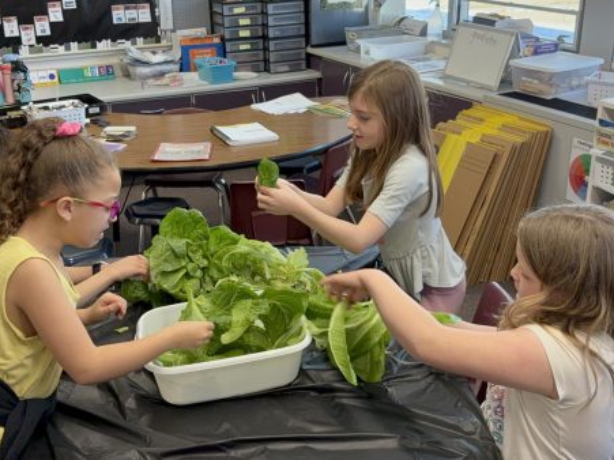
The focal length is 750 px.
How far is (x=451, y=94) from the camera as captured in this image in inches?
162

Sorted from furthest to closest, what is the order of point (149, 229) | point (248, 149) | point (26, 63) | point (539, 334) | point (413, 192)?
point (26, 63)
point (149, 229)
point (248, 149)
point (413, 192)
point (539, 334)

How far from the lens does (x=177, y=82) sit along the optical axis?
16.7ft

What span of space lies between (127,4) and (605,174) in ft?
12.1

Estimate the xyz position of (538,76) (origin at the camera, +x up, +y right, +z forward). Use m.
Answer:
(0.77, 1.17, 3.79)

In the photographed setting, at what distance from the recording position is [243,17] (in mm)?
5343

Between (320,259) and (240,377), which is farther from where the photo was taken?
(320,259)

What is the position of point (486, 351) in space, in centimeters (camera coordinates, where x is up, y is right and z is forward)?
(-21, 31, 129)

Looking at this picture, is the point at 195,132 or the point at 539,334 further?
the point at 195,132

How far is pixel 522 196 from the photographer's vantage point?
364cm

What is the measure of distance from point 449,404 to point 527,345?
9.1 inches

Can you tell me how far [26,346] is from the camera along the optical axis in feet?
4.66

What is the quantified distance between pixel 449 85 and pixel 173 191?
79.5 inches

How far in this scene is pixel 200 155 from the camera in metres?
3.29

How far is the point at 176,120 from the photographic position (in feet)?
13.0

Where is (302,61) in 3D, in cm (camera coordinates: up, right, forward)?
(125, -3, 556)

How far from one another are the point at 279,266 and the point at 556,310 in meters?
0.65

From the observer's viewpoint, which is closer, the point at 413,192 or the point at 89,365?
the point at 89,365

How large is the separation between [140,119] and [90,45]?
5.38 ft

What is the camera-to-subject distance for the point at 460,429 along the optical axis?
137 centimetres

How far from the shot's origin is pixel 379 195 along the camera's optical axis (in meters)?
2.12

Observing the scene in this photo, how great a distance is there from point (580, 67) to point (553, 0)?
87cm

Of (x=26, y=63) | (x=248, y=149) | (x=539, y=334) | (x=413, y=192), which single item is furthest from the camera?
(x=26, y=63)
